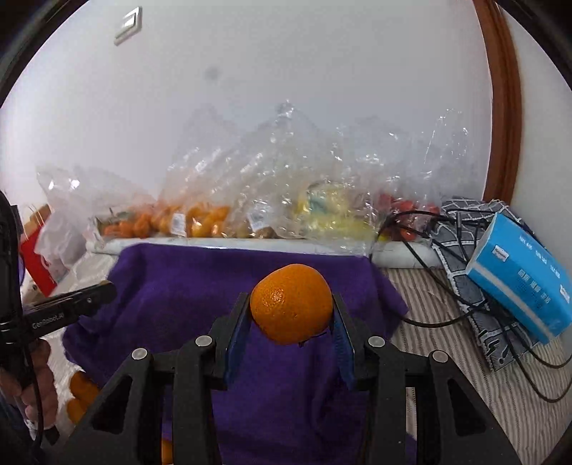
From the lens, the purple towel at <289, 409> is about 5.2 inches away.
The estimated width of the orange at <290, 302> is 1.6 inches.
The Euclidean distance from the purple towel at <289, 409> to the orange at <290, 302> measures 4.2 inches.
